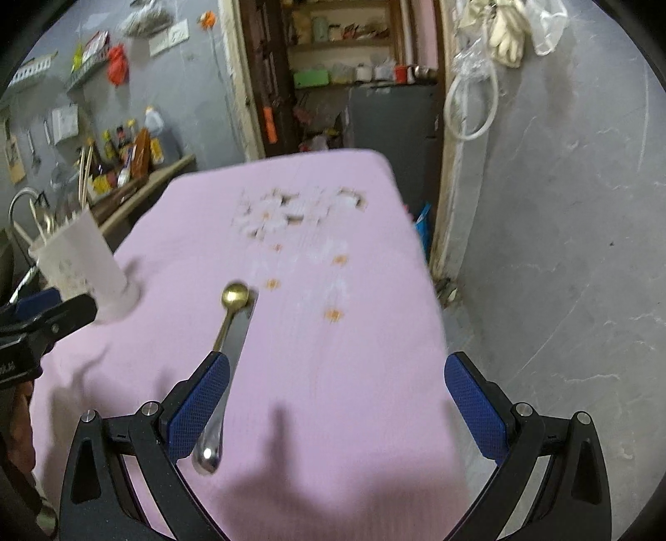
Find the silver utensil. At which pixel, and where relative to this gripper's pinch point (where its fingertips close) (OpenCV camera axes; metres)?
(217,429), offset (-0.079, 0.062, 0.006)

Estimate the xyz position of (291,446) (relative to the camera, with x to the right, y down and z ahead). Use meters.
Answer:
(-0.026, 0.099, 0.128)

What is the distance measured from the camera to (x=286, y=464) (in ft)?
0.393

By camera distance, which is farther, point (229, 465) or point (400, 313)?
point (400, 313)

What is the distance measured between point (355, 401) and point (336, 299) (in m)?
0.087

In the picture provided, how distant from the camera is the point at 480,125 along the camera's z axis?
641 mm

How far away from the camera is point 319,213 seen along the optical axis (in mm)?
319

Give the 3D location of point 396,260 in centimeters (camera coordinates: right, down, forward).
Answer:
(5.8, -1.9, 23.7)

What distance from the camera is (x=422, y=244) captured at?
1.189m

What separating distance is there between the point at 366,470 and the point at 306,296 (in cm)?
14.4

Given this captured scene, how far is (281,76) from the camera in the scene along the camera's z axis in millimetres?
1201

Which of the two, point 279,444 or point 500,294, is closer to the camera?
point 279,444

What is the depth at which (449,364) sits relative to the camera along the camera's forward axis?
104mm

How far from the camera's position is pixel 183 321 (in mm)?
208

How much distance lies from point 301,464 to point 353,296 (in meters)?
0.133

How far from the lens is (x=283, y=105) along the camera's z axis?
130.7cm

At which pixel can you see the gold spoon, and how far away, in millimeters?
[234, 296], 212 millimeters

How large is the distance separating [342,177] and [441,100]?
68.0cm

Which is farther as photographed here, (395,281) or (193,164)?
(193,164)
